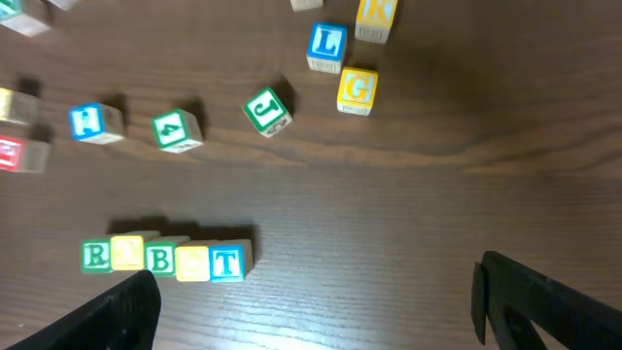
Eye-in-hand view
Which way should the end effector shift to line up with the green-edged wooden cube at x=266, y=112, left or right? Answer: Left
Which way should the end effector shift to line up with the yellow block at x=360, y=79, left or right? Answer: Right
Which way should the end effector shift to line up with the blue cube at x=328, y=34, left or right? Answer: Right
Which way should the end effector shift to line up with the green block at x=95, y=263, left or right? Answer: Left
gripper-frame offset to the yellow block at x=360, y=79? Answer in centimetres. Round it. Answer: Right: 4 cm, up: 3 cm, forward: 20 cm
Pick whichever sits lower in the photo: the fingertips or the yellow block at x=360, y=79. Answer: The fingertips
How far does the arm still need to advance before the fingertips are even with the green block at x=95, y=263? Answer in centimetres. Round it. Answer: 15 cm
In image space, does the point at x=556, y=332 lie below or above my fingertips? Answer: Below
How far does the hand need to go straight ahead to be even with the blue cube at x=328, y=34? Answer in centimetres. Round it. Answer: 22 cm
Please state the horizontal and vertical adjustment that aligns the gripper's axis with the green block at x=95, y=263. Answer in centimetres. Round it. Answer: Left: 19 cm, down: 12 cm
